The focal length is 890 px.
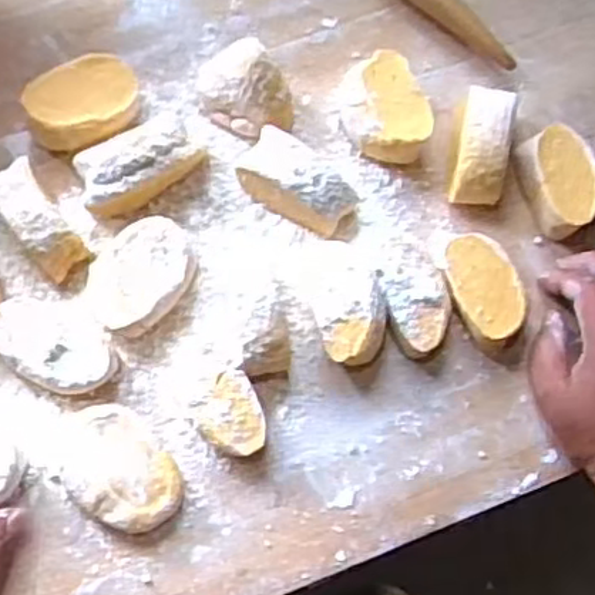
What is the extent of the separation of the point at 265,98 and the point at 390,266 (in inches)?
4.34

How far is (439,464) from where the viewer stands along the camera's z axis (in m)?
0.477

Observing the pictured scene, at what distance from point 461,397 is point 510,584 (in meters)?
0.830

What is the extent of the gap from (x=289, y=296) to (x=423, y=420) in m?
0.100

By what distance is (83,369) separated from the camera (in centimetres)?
45.3

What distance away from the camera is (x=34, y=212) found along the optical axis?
0.457 m

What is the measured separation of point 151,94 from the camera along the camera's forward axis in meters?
0.510

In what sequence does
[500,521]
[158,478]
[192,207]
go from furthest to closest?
[500,521], [192,207], [158,478]

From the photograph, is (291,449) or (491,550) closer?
(291,449)

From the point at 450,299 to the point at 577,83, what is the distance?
0.154 metres

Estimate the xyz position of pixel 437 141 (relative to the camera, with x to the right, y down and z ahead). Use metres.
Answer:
(0.080, -0.088, 0.518)

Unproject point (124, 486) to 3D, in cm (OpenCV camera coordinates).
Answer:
(-8.8, 9.6, 44.7)

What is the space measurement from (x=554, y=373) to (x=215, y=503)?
0.192 meters

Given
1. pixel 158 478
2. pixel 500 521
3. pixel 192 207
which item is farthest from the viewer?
pixel 500 521

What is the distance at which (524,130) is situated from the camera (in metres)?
0.519

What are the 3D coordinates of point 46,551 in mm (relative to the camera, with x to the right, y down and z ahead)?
(-132, 133, 456)

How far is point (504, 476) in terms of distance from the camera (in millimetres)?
478

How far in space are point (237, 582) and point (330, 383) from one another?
0.118 m

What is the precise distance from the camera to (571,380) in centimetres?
45.3

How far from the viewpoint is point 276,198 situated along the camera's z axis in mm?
474

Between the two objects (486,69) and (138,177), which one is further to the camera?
(486,69)

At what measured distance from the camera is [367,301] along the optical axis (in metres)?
0.461

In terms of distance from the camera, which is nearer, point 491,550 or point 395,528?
point 395,528
